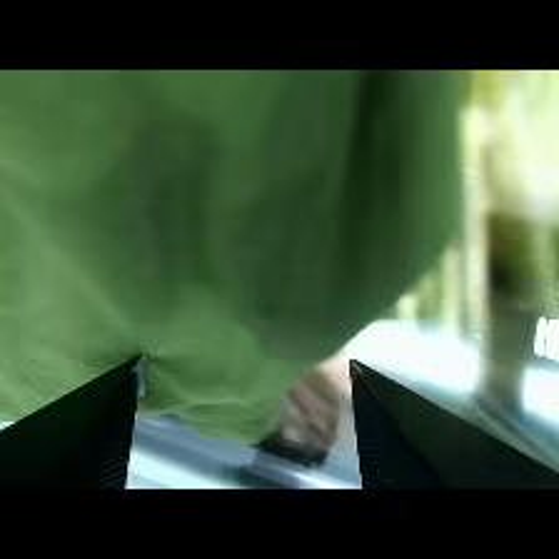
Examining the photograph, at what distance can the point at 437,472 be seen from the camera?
72mm
